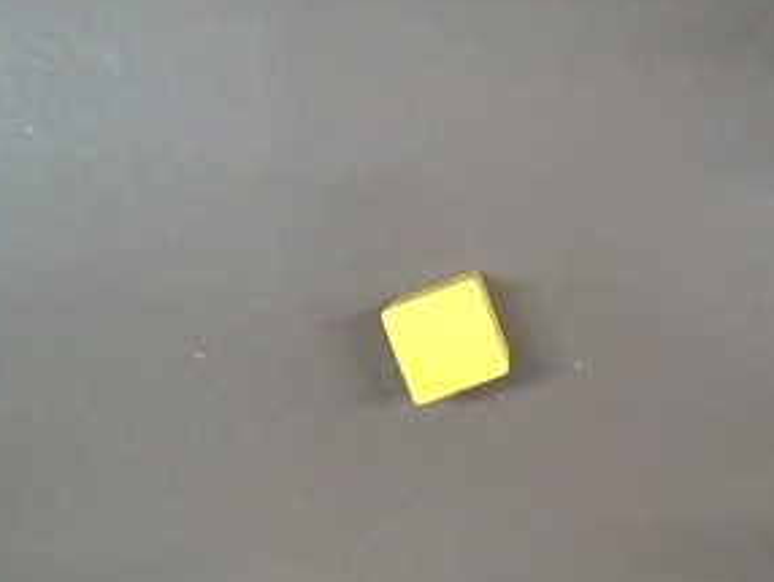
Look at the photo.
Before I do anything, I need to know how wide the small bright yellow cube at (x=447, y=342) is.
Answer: 51 mm
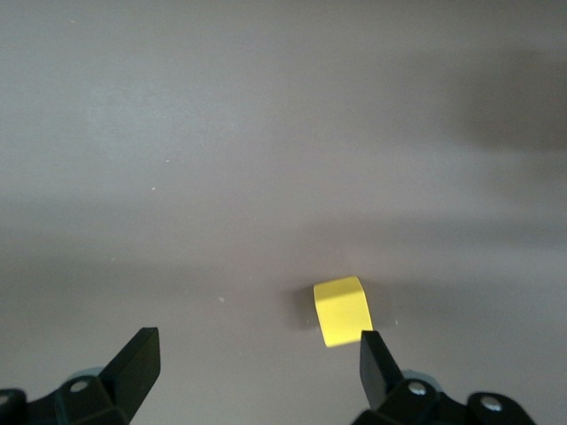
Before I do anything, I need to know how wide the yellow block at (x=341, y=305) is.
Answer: 49 mm
